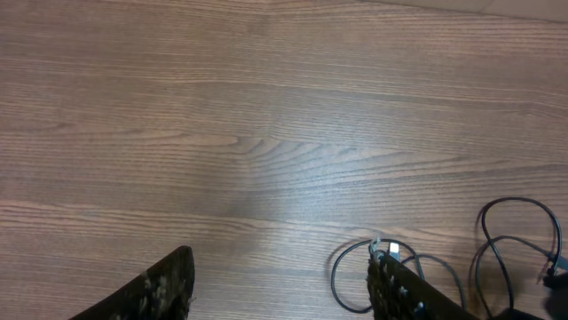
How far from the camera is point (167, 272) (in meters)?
0.074

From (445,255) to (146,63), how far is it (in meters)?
0.560

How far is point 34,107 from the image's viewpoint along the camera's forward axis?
437 millimetres

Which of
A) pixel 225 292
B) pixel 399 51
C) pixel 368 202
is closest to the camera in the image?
pixel 225 292

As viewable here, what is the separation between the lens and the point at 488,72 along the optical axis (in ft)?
1.606

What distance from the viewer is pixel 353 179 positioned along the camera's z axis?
45.3 cm

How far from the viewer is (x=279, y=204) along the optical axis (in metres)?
0.442

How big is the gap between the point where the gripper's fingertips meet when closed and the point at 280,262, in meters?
0.357

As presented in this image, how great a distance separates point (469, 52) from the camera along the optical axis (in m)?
0.492

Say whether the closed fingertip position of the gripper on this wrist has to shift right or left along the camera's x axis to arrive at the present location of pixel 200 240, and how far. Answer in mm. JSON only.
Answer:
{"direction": "left", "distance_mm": 125}

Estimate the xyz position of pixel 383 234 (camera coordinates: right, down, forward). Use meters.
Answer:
(0.153, 0.114, 0.446)

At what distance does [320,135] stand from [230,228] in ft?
0.657

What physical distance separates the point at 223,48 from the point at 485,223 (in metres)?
0.508

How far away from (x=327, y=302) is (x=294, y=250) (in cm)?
9.1

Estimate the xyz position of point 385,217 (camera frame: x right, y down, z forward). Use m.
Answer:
(0.157, 0.088, 0.449)

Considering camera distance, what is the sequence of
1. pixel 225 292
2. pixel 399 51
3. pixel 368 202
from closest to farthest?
pixel 225 292, pixel 368 202, pixel 399 51

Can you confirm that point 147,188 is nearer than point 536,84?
Yes

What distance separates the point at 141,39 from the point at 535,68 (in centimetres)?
66.7

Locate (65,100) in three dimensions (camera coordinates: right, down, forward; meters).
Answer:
(-0.339, -0.092, 0.441)

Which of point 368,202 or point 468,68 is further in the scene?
point 468,68

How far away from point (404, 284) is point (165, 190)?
42.0cm

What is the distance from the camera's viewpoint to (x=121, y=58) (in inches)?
17.89

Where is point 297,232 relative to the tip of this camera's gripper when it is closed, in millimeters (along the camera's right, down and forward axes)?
(20, 75, 343)

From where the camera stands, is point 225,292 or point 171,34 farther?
point 171,34

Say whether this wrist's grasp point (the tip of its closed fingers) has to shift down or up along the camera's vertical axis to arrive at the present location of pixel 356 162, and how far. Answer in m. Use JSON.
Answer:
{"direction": "up", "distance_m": 0.031}

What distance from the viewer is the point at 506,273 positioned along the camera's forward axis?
448 mm

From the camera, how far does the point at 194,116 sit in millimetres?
450
